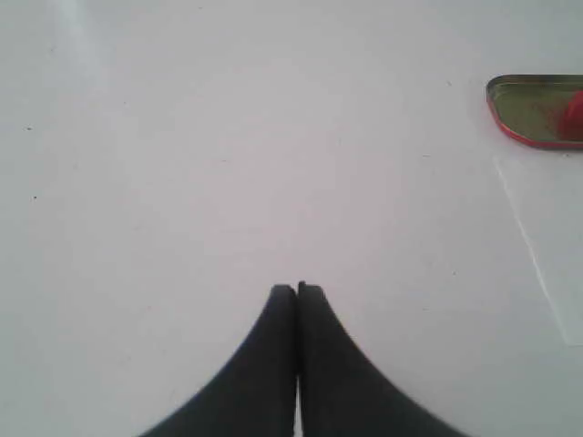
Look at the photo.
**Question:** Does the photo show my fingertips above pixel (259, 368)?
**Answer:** yes

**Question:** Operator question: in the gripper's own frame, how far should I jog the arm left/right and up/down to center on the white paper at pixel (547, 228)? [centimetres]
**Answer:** right 15.6cm / down 4.4cm

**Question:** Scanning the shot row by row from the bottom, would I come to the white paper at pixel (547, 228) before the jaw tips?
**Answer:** no

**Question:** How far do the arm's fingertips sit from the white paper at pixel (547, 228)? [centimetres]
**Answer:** 22.4cm

